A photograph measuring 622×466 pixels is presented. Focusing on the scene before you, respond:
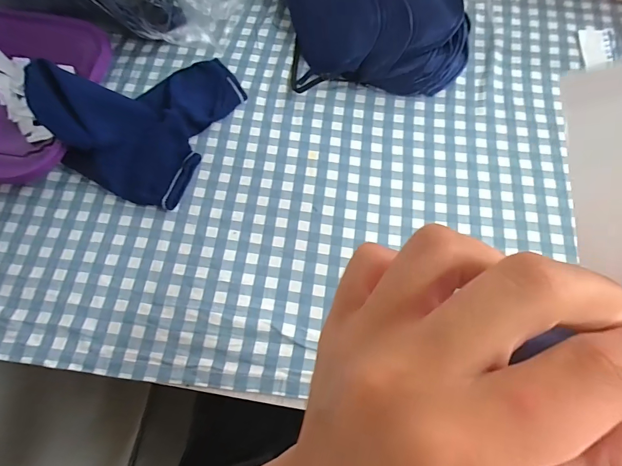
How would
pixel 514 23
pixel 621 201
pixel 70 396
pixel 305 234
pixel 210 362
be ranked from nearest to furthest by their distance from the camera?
pixel 621 201
pixel 210 362
pixel 305 234
pixel 514 23
pixel 70 396

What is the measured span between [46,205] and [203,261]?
0.17 metres

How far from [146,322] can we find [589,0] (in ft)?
1.92

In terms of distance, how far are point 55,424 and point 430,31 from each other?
2.520ft

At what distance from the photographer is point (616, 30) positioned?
40.0cm

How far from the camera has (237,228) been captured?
1.085 ft

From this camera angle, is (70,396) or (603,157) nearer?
(603,157)

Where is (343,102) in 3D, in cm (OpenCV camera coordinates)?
(3.4, -13.5, 37.6)

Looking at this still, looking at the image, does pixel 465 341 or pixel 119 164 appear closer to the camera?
pixel 465 341

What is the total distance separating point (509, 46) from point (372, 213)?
254mm

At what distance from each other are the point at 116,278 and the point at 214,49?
0.26 metres

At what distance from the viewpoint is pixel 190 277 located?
31.4 cm

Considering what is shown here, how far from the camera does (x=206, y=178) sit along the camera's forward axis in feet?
1.14

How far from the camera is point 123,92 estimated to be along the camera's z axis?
380 mm

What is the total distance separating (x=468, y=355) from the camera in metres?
0.09

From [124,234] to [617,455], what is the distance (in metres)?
0.35

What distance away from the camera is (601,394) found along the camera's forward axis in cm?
8.2

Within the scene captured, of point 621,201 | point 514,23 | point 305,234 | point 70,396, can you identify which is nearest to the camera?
point 621,201

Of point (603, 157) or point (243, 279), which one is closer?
point (603, 157)

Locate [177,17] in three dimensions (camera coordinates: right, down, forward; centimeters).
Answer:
(-13.4, -21.6, 36.3)

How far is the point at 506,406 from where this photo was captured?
0.271 feet

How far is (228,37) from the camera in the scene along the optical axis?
1.326 feet

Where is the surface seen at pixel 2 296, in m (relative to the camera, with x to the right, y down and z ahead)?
(-0.269, 0.055, 0.315)
